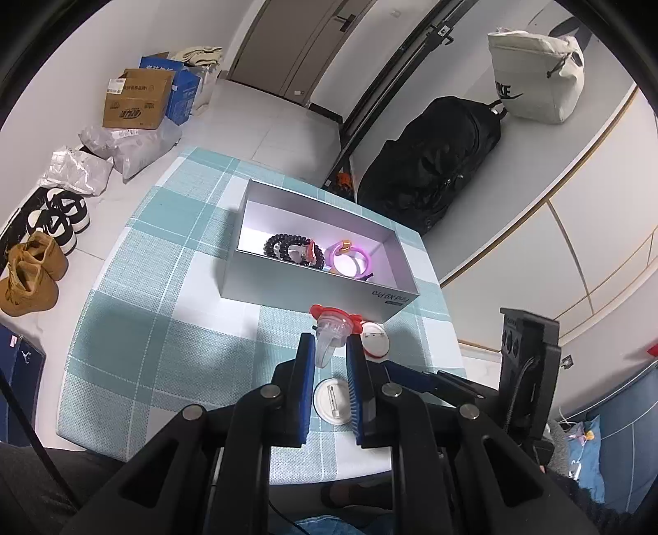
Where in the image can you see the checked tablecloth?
(165, 338)

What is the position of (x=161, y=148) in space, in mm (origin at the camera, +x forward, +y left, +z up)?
(749, 668, 527)

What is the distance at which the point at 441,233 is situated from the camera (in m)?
0.594

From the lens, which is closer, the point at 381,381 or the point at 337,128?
the point at 381,381

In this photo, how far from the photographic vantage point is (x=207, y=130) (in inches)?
41.40

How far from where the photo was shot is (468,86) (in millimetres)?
580

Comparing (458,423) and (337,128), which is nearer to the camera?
(458,423)

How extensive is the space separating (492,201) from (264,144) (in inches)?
46.91

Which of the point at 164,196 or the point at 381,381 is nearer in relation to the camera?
the point at 381,381

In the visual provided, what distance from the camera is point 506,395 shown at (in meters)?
0.134

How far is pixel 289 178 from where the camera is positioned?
14.42 inches

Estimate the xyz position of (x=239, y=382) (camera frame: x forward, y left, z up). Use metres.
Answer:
(0.171, 0.066, -0.076)

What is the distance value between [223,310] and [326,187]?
1.058m

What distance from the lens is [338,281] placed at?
203mm

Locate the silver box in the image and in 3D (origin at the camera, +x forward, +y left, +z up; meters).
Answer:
(288,284), at (0.199, 0.031, -0.003)

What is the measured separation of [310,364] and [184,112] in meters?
1.403

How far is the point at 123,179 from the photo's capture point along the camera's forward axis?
2.115ft

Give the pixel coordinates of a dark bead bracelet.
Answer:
(284, 245)

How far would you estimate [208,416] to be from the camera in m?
0.066

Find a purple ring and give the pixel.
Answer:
(351, 259)

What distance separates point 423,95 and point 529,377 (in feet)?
3.862
